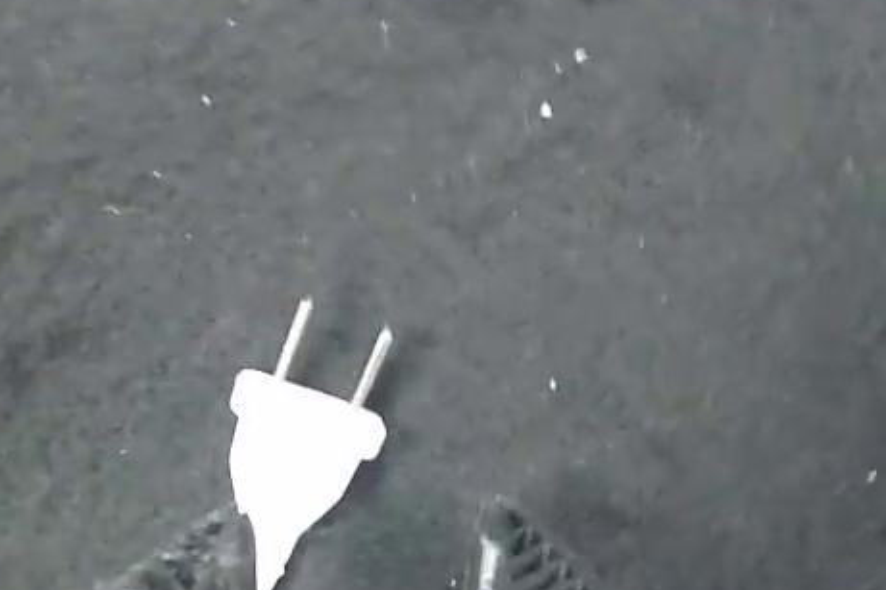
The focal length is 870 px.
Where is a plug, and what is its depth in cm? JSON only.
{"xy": [296, 454], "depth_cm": 14.2}
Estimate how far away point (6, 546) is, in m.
0.147
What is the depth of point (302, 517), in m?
0.145
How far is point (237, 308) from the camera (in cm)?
14.3
